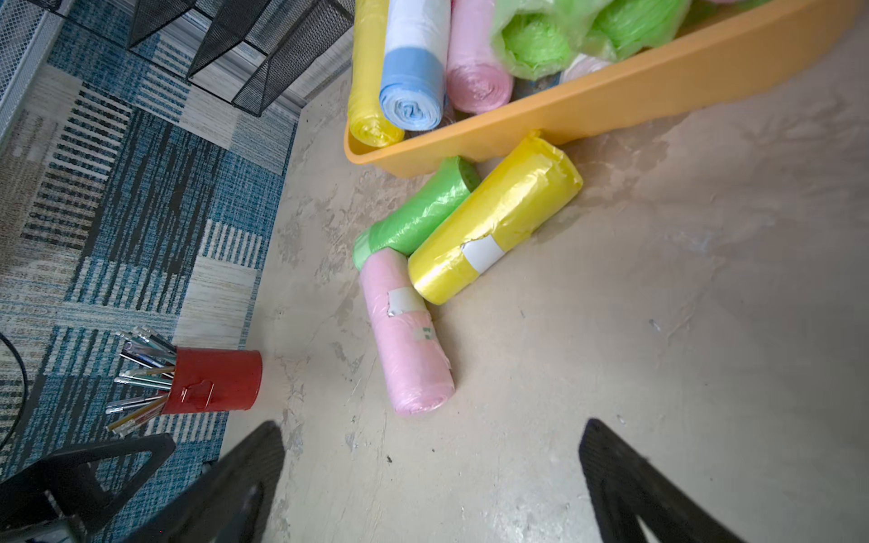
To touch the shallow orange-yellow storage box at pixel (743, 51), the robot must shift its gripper 13 cm right, 11 cm up and 9 cm forward.
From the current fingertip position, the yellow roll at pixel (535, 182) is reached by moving 7 cm right, 5 cm up and 14 cm forward.
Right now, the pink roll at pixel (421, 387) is 13 cm from the gripper tips.
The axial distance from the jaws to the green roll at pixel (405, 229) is 21 cm.
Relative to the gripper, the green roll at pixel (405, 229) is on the left.
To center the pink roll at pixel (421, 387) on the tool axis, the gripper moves 1 cm left and 8 cm down.
